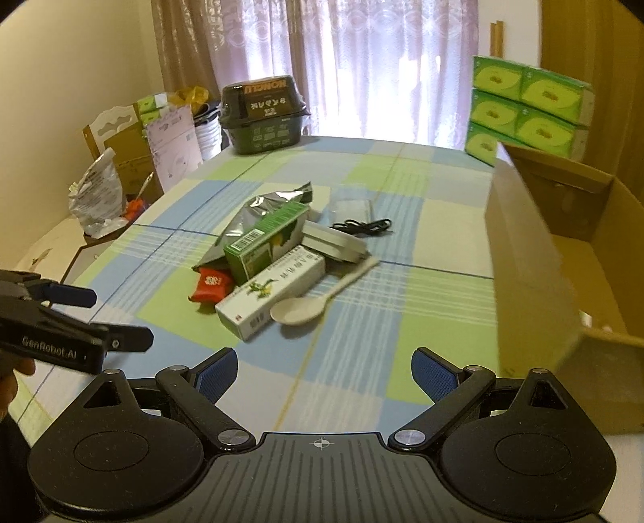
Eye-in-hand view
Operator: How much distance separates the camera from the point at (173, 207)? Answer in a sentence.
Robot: Relative to the camera, the point at (173, 207) sits at a depth of 50.6 centimeters.
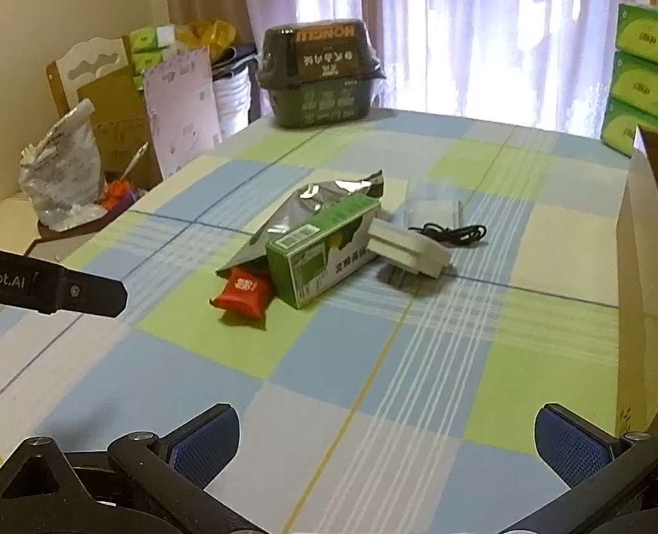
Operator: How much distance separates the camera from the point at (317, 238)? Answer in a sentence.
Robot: Relative to the camera, the point at (317, 238) sits at a depth of 39.0 centimeters.
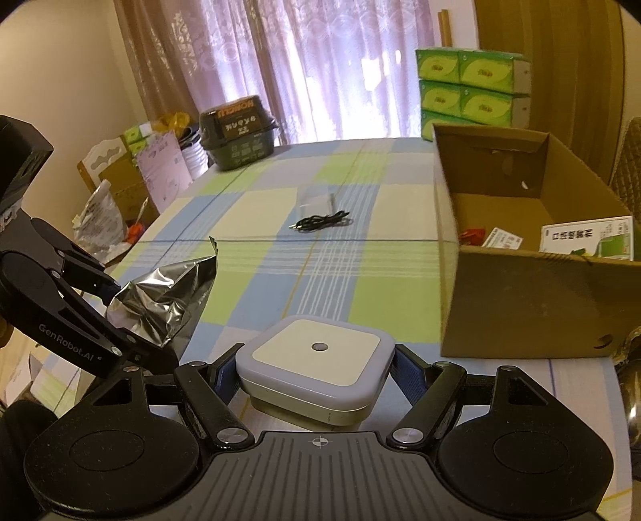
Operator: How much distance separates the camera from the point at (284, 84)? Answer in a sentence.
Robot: Relative to the camera, the point at (284, 84) sits at a depth of 137.9 centimeters.
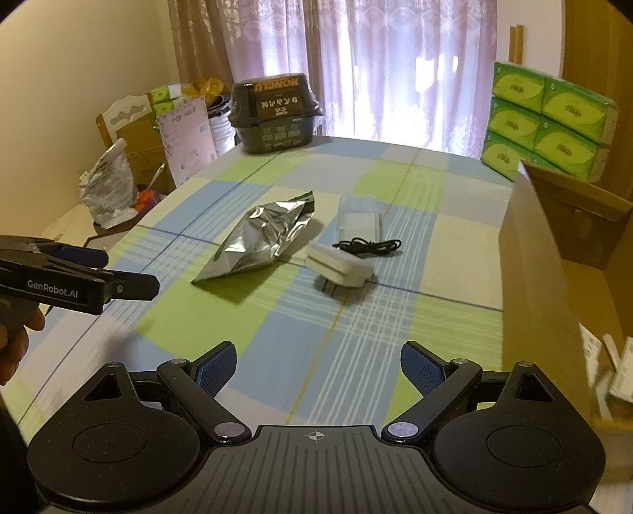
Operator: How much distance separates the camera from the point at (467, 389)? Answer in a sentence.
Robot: Relative to the camera, the point at (467, 389) sits at a depth of 7.3 centimeters.
